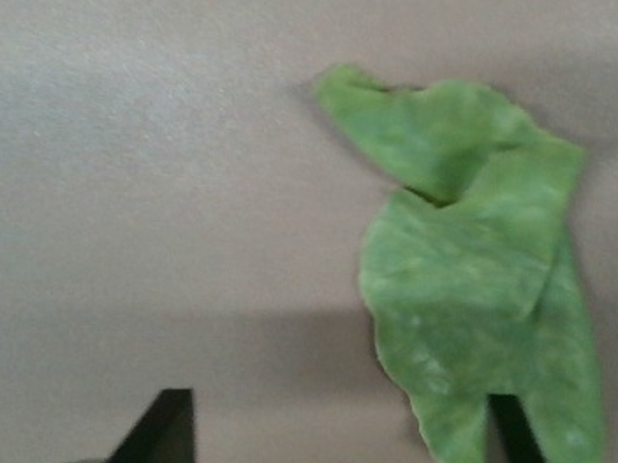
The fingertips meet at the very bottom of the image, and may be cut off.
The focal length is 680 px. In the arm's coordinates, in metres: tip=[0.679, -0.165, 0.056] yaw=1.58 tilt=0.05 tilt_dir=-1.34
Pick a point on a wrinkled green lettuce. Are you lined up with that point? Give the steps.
Wrinkled green lettuce: at (472, 294)
Going straight down, the gripper lands at: (361, 351)
Offset right in the image ≈ 0.037 m
Offset up in the image ≈ 0.022 m
Image right, in the arm's axes = (cos(yaw), sin(yaw)) = (cos(1.58), sin(1.58)) = (-0.009, 1.000)
Image up, in the arm's axes = (-sin(yaw), cos(yaw)) = (-1.000, -0.009)
Move = offset right * image right + offset up * image up = 0.037 * (-0.009, 1.000) + 0.022 * (-1.000, -0.009) = (-0.022, 0.037) m
Goal = tip + move = (0.679, -0.165) + (-0.022, 0.037) = (0.657, -0.128) m
Length of the move = sqrt((-0.022)^2 + 0.037^2) = 0.043 m
Lined up (within 0.02 m)? 0.043 >= 0.02, so no
